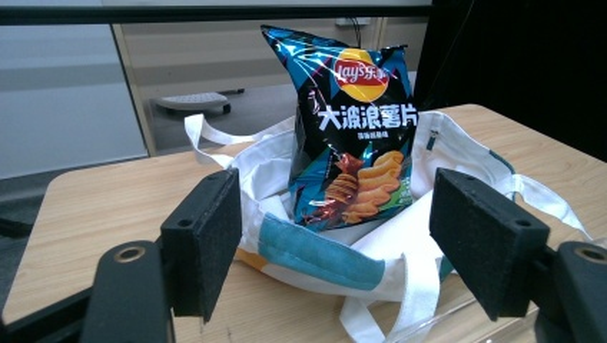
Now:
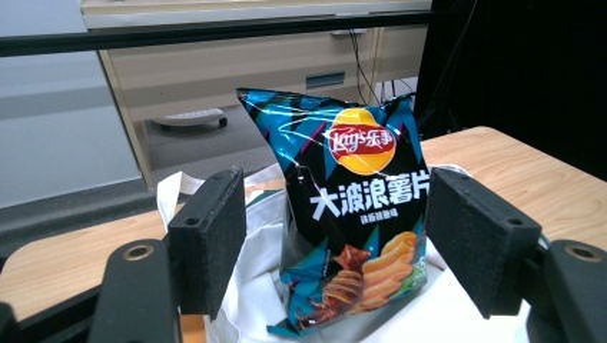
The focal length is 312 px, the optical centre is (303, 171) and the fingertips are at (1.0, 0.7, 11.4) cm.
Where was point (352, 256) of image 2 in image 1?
[350, 162]
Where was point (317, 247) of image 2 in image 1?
[321, 154]
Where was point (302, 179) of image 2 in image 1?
[312, 94]
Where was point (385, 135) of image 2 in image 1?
[380, 71]
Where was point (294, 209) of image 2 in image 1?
[304, 122]
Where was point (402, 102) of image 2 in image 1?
[396, 51]
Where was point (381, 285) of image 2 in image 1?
[372, 192]
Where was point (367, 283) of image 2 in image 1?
[361, 188]
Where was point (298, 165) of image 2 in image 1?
[309, 85]
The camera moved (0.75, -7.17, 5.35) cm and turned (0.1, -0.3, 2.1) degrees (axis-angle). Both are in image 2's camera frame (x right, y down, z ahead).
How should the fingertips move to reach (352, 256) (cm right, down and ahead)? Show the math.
Match in image 1: (350, 162)
Lens distortion: small
Without the rotation = (350, 162) rotated by (-0.1, 0.3, -2.1) degrees = (351, 161)
Shift in y = 161 - 256 = -95 px
Pixels from centre = 161 - 171 = -10 px
Depth = (focal length × move down - pixels from centre × move ahead) / shift = (312 × (-7.17) - (-10) × 5.35) / (-95) = (-2237.04 - (-53.5)) / (-95) = -2183.54 / (-95) = 23.0 cm
Right of the camera = (x - centre x) × depth / focal length = (352 - 303) × 23.0 / 312 = 3.6 cm
Down from the camera = (y - centre y) × depth / focal length = (256 - 171) × 23.0 / 312 = 6.3 cm
Offset = (right, down, depth) - fingertips = (3.6, 6.3, 23.0) - (1.0, 0.7, 11.4) = (2.6, 5.6, 11.6) cm
Between the fingers? no
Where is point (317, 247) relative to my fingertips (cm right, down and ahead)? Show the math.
Match in image 1: (321, 154)
Lens distortion: small
Without the rotation = (321, 154) rotated by (-0.1, 0.3, -2.1) degrees = (322, 154)
Shift in y = 154 - 247 = -93 px
Pixels from centre = 154 - 171 = -17 px
Depth = (focal length × move down - pixels from centre × move ahead) / shift = (312 × (-7.17) - (-17) × 5.35) / (-93) = (-2237.04 - (-90.95)) / (-93) = -2146.09 / (-93) = 23.1 cm
Right of the camera = (x - centre x) × depth / focal length = (317 - 303) × 23.1 / 312 = 1.0 cm
Down from the camera = (y - centre y) × depth / focal length = (247 - 171) × 23.1 / 312 = 5.6 cm
Offset = (right, down, depth) - fingertips = (1.0, 5.6, 23.1) - (1.0, 0.7, 11.4) = (0.0, 4.9, 11.7) cm
Between the fingers? no
